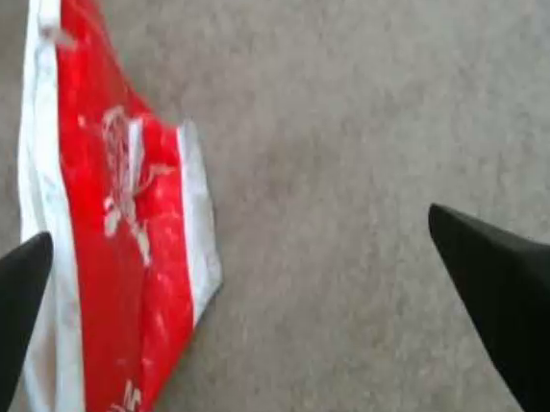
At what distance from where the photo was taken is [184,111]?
0.25 m

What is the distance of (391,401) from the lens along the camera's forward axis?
0.20m

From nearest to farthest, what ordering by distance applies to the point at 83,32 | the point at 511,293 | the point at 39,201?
the point at 511,293 < the point at 39,201 < the point at 83,32

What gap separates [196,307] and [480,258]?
11.7 centimetres

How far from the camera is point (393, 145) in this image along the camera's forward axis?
0.813 ft

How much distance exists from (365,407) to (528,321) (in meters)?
0.11

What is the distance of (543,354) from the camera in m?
0.10

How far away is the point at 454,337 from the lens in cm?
21.4

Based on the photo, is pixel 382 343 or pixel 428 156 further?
pixel 428 156

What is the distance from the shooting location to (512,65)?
272mm

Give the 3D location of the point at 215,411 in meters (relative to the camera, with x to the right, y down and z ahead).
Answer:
(-0.024, 0.062, 0.194)

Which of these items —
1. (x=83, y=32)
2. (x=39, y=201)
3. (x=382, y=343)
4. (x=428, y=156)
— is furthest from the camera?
(x=428, y=156)

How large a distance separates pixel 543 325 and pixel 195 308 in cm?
13.2

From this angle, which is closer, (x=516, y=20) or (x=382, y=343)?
(x=382, y=343)

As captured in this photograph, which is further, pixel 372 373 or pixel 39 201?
pixel 372 373

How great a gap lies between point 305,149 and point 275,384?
0.09 meters

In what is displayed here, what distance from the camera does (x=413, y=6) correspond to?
285 millimetres

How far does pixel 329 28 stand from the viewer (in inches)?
10.82

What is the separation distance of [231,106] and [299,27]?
0.188ft

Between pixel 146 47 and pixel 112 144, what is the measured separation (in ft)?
0.33

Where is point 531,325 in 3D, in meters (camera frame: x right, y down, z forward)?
(0.048, 0.017, 0.100)

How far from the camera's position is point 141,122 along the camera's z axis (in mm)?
208

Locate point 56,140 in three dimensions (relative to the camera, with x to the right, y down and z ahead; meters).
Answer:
(-0.071, -0.016, 0.146)
